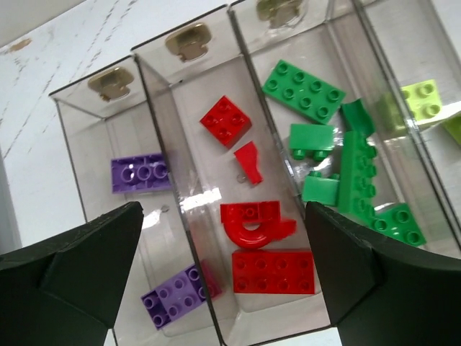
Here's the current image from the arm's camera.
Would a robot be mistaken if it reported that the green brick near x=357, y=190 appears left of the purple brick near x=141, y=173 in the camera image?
Yes.
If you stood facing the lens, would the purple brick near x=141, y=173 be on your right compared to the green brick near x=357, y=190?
Yes.
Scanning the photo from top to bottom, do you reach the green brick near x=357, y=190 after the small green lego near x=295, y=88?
Yes.
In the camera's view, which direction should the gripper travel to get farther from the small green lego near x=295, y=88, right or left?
Left.
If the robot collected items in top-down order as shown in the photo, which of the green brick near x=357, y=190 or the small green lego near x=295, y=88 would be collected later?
The green brick.
